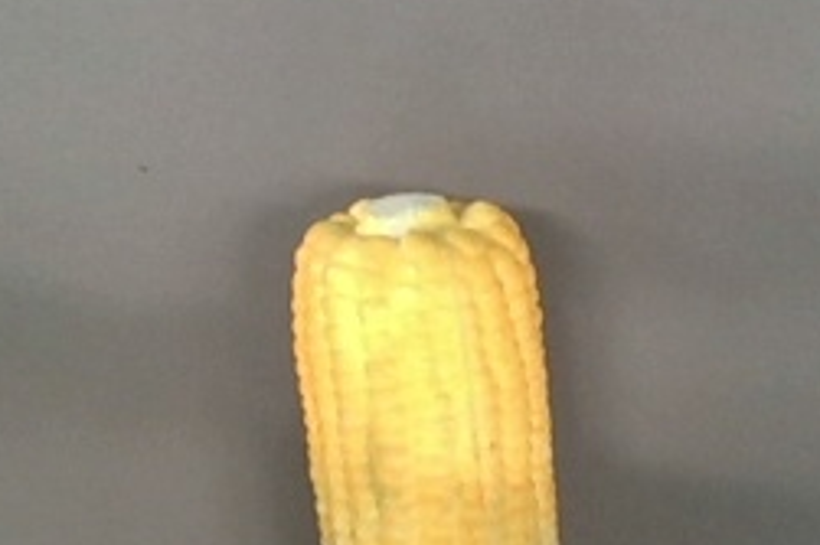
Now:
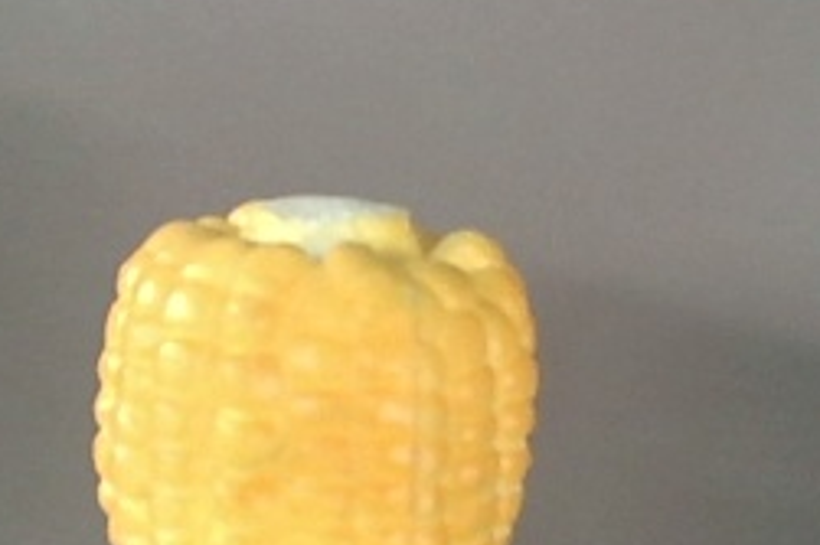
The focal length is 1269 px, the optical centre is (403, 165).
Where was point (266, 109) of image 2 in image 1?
[119, 353]
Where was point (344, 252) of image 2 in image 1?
moved
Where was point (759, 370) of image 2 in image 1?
out of view
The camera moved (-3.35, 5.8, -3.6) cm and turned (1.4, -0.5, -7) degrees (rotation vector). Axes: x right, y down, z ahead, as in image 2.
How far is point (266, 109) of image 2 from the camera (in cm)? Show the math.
Same point in image 1: (119, 353)
Lens distortion: small
With the camera's turn undone = (119, 353) rotated by (-1.4, 0.5, 7) degrees = (107, 349)
Shift in y = 349 - 109 = 240 px
Pixels from centre = 349 - 165 = 184 px
Depth = (focal length × move down - pixels from centre × move ahead) / shift = (1269 × 5.8 - 184 × (-3.6)) / 240 = (7360.2 - (-662.4)) / 240 = 8022.6 / 240 = 33.4 cm
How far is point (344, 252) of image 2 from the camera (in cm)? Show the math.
Same point in image 1: it moved, so can't triangulate
Depth by eye ≈ 13.6 cm
